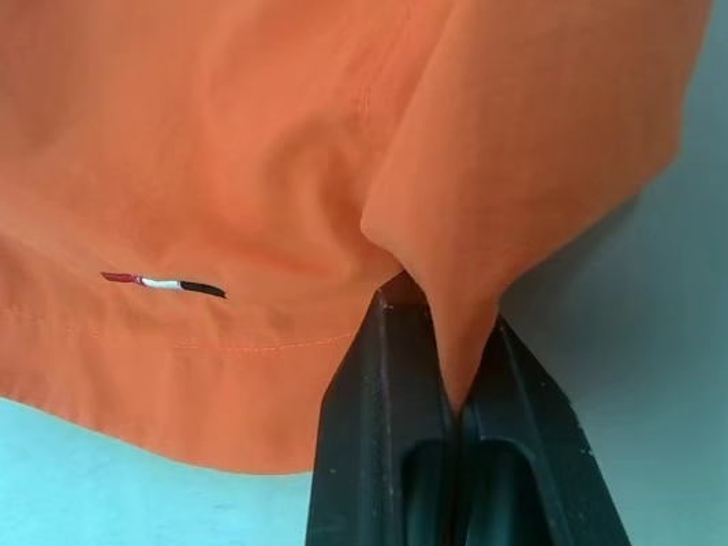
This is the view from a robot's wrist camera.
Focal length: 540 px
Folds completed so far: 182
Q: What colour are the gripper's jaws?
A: Black
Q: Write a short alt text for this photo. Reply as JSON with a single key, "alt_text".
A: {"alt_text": "A dark gripper pinching a fold of orange fabric above a pale blue-green surface."}
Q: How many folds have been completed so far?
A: So far, 182 folds have been completed.
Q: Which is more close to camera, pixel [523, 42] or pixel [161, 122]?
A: Pixel [523, 42]
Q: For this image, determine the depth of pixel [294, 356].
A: ~10.8 centimeters
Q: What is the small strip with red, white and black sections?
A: A small striped tag or stitched detail on the fabric
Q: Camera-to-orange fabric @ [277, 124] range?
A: ~9.2 centimeters
